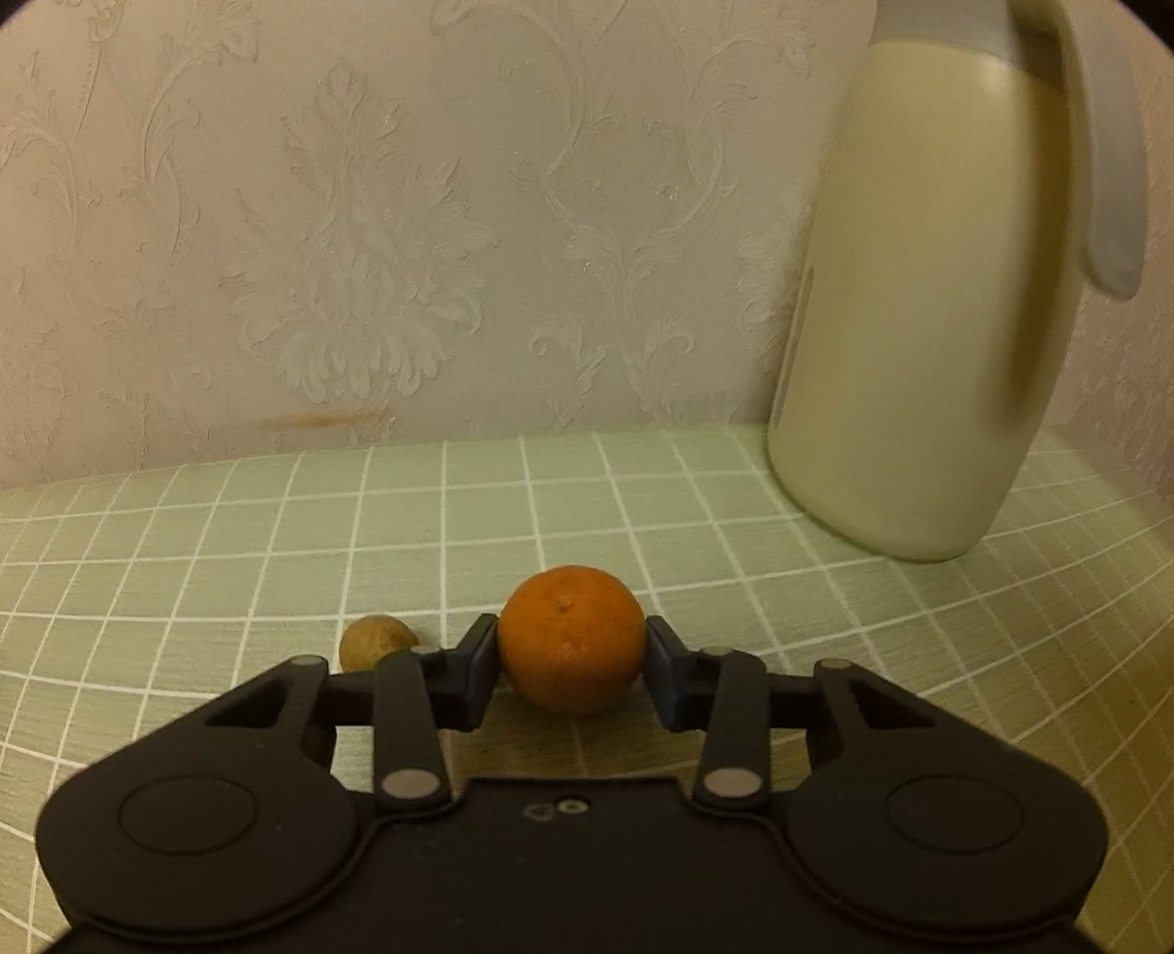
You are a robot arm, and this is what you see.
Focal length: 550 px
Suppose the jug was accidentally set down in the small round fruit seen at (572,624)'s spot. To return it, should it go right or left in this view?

Right.

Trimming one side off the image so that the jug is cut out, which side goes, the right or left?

Right.

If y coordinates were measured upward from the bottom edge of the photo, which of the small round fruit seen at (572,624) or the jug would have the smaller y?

The small round fruit.

